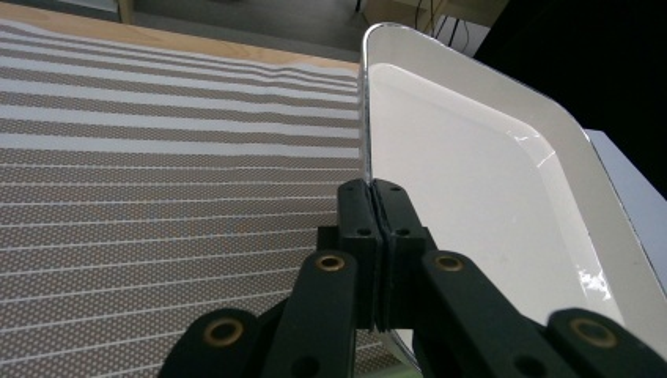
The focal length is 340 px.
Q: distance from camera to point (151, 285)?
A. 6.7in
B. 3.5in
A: A
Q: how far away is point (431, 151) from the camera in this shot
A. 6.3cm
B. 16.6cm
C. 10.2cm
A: B
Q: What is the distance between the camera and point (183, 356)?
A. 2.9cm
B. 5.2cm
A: B
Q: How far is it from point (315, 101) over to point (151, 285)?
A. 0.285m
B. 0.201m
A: B
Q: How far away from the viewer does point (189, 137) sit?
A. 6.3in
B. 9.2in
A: B
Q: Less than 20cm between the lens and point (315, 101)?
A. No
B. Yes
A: A
